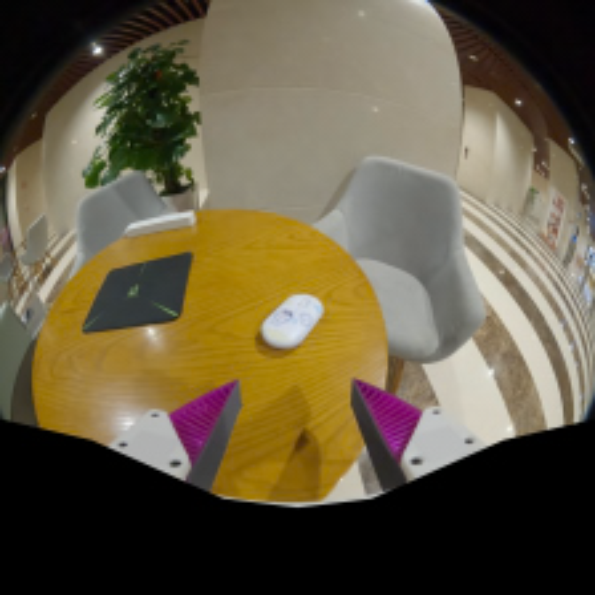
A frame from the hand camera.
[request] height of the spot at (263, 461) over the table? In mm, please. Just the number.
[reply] 0
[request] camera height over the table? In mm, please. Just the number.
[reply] 266
